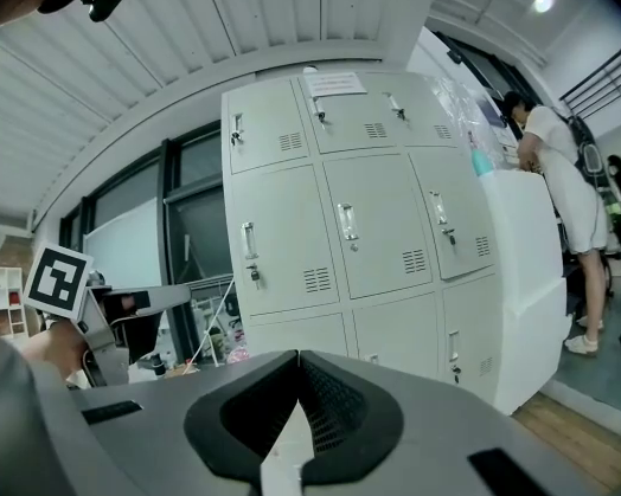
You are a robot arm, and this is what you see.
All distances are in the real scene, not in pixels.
Q: How far would I have to move to get from the point at (161, 283) to the point at (275, 141) in a straight line? A rough figure will do. Tell me briefly.
A: Just about 138 cm.
Q: Depth of the point at (249, 319) from the viewer? A rough figure will do. Tell me briefly.
A: Approximately 48 cm.
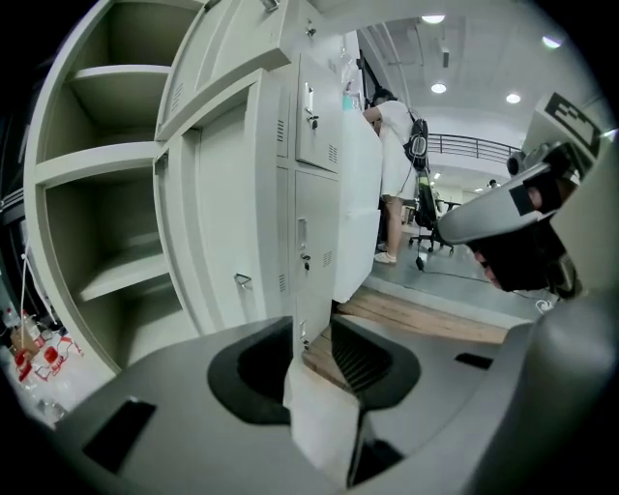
Q: How far would I have to move to get from the point at (396, 205) to the point at (299, 112) in a straight line? A rough figure will do. Tell me briefly.
A: Just about 104 cm.
Q: Depth of the point at (314, 376) from the viewer? A rough figure will do. Tell me briefly.
A: Approximately 58 cm.
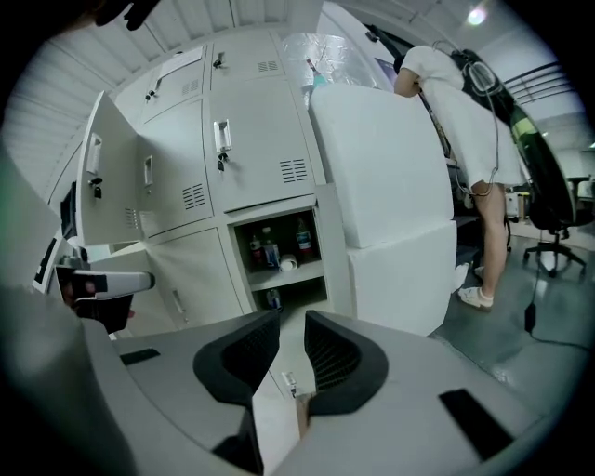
Q: How far would I have to move to get from the point at (191, 176) to the point at (248, 115) in a straight line? A rough figure will do. Tell me briefly.
A: Just about 24 cm.
Q: Depth of the point at (191, 176) from the viewer? A rough figure will do. Tell me briefly.
A: Approximately 33 cm.
